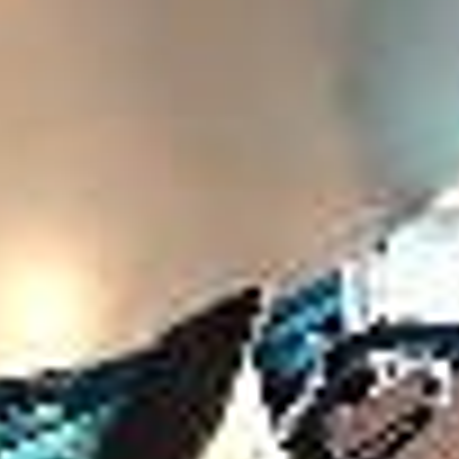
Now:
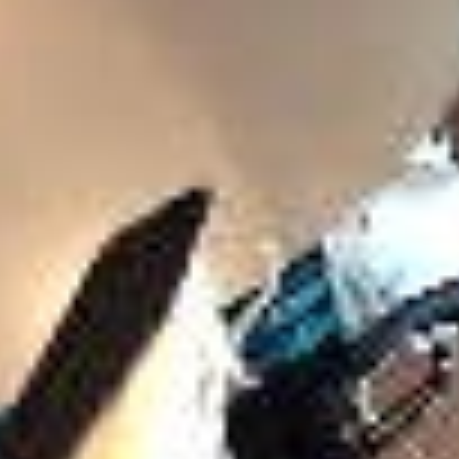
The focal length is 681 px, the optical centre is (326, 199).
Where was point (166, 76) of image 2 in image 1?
[271, 55]
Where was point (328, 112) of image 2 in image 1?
[399, 126]
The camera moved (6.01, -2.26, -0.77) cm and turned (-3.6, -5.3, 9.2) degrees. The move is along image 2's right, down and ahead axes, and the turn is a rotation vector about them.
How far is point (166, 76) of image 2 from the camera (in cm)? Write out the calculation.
Same point in image 1: (271, 55)
Lens distortion: small
Corrected for the turn = (271, 55) rotated by (3.6, 5.3, -9.2) degrees = (308, 16)
Parallax in x = 308 - 166 = 142 px
Pixels from centre = 308 - 326 = -18 px
Depth = (focal length * move right - pixels from centre * move ahead) / parallax = (681 * 6.01 - (-18) * (-0.77)) / 142 = (4092.81 - 13.86) / 142 = 4078.95 / 142 = 28.7 cm
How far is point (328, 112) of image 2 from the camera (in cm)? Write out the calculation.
Same point in image 1: (399, 126)
Lens distortion: small
Corrected for the turn = (399, 126) rotated by (3.6, 5.3, -9.2) degrees = (448, 65)
Parallax in x = 448 - 328 = 120 px
Pixels from centre = 448 - 326 = 122 px
Depth = (focal length * move right - pixels from centre * move ahead) / parallax = (681 * 6.01 - 122 * (-0.77)) / 120 = (4092.81 - (-93.94)) / 120 = 4186.75 / 120 = 34.9 cm
